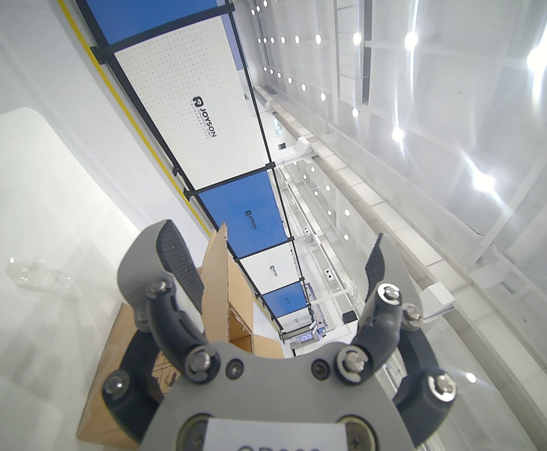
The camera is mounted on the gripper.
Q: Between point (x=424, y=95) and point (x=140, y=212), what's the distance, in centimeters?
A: 901.5
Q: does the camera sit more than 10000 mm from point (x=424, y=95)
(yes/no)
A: no
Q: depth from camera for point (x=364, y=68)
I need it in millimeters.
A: 8373
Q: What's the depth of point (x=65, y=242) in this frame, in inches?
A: 12.2
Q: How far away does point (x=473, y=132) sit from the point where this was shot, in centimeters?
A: 569.0
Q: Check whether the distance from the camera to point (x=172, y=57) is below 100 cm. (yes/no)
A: no
